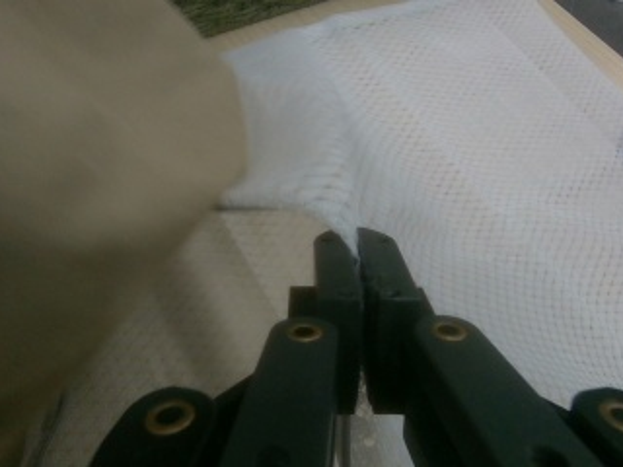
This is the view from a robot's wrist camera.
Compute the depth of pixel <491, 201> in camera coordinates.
It's roughly 10.3 in from the lens.
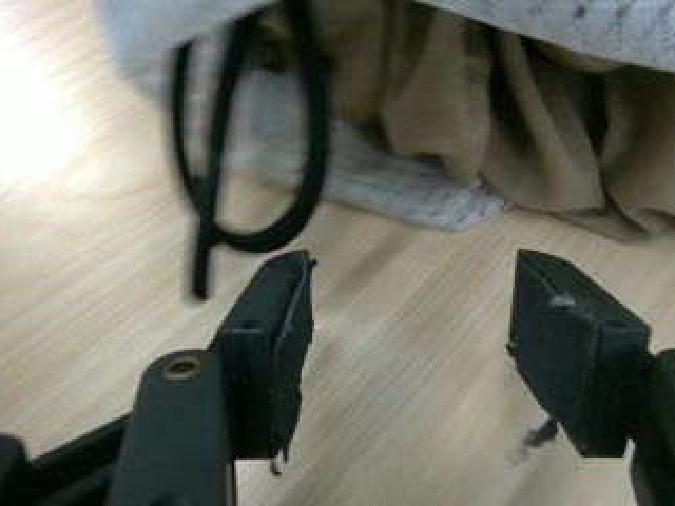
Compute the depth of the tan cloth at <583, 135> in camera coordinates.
It's roughly 5.3 in from the lens.
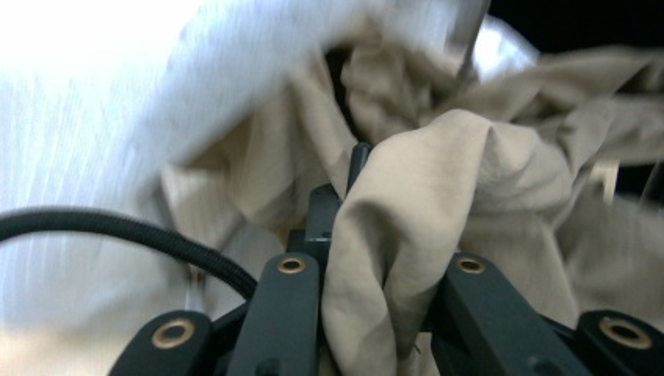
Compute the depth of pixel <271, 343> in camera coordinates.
It's roughly 2.0 in from the lens.
